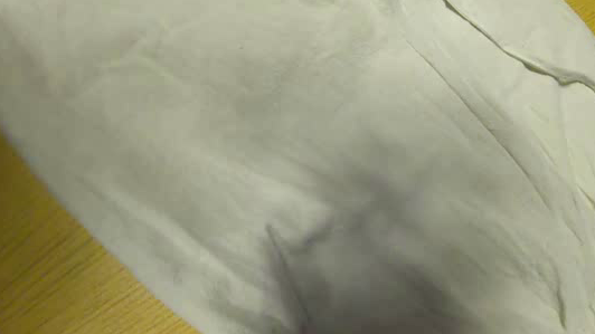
Q: Tell me the distance from the viewpoint to the point at (x=230, y=107). Answer in a sentence.
A: The distance from the camera to the point at (x=230, y=107) is 147 mm.
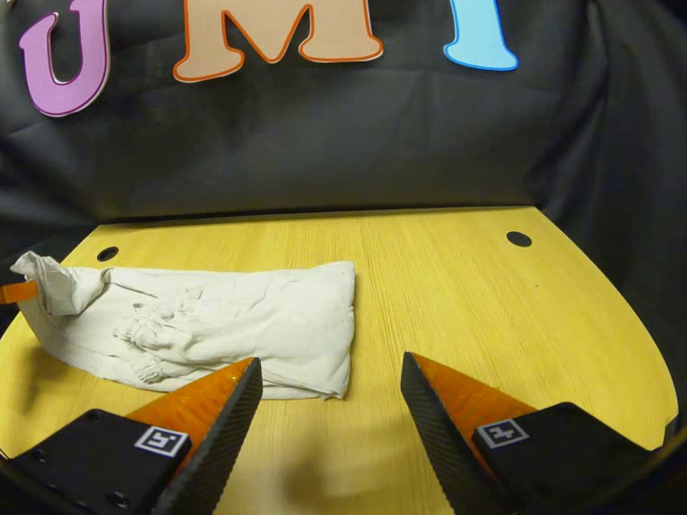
Q: Tell me the distance from the viewpoint to the yellow wooden table seen at (x=474, y=314). Answer in a sentence.
A: The distance from the camera to the yellow wooden table seen at (x=474, y=314) is 393 mm.
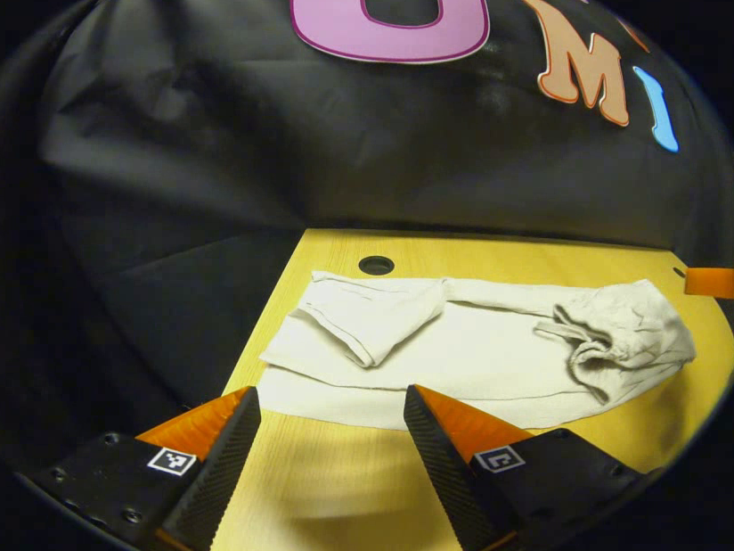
Q: Tell me the distance from the viewpoint to the point at (x=134, y=119). Answer in a sentence.
A: The distance from the camera to the point at (x=134, y=119) is 276 mm.
